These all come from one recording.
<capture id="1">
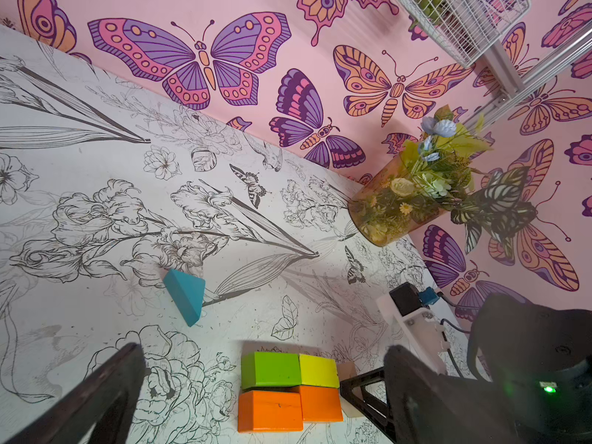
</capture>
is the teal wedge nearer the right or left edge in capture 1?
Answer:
Left
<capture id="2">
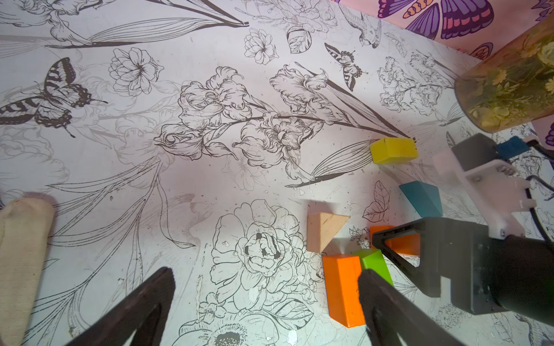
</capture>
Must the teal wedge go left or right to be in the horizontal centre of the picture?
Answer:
Left
